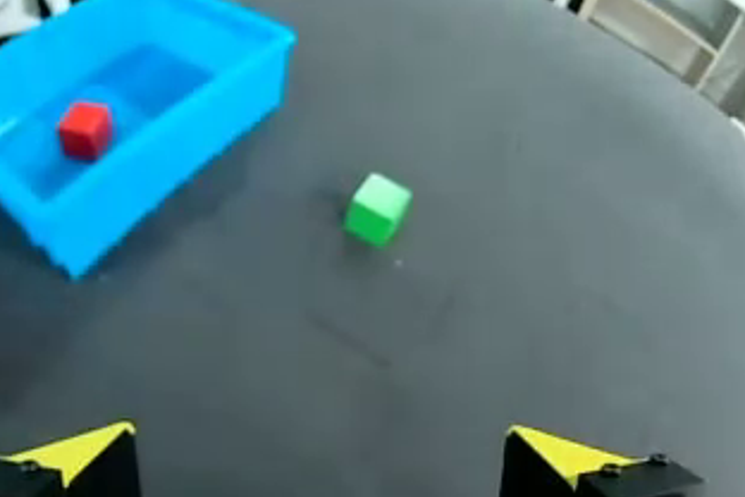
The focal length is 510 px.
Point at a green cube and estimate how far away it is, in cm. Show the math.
Location: (376, 213)
Edges: (362, 240), (391, 182)
Apparent size = √((391 − 362)² + (240 − 182)²) = 65 px
True size ≈ 4.3 cm
Depth = focal length × true size / apparent size = 510 × 4.3 / 65 = 33.7 cm
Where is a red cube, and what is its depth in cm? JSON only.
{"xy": [84, 127], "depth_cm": 31.6}
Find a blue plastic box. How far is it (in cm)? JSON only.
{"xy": [189, 68], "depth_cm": 41.2}
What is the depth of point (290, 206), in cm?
34.4
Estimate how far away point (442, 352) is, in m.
0.298
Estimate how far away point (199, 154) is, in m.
0.335
